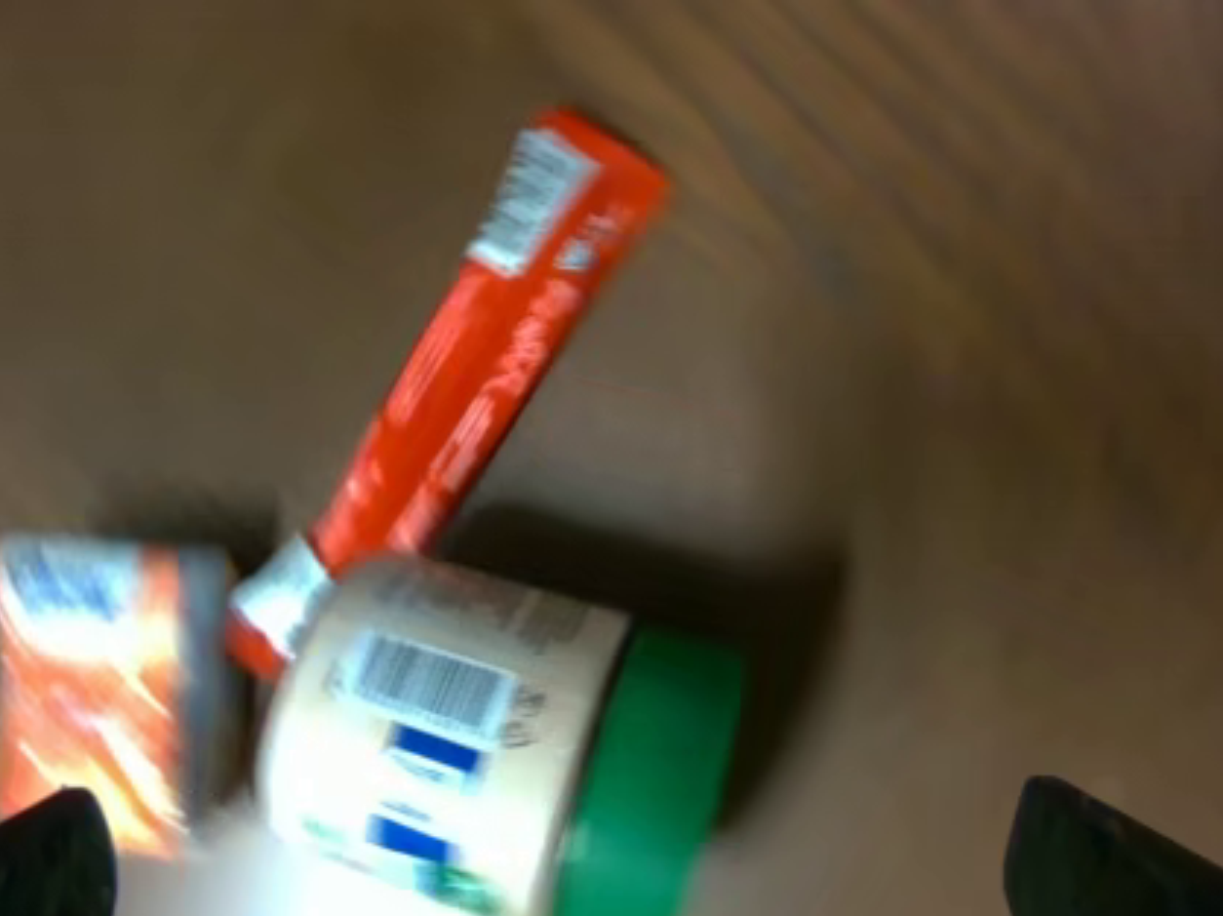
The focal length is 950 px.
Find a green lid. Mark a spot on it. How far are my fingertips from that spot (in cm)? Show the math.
Where the fingertips would meet: pixel (542, 871), depth ≈ 9.5 cm
Green lid: pixel (674, 706), depth ≈ 17.1 cm
Ahead = object depth − fingertip depth = 17.1 − 9.5 = 7.6 cm
Right of the fingertips ≈ 2.4 cm
Down from the fingertips ≈ -0.2 cm
Distance = √(ahead² + right² + down²) = √(7.6² + 2.4² + (-0.2)²) = 8.0 cm
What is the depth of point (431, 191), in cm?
23.7
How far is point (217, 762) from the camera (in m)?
0.242
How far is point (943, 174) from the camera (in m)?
0.212
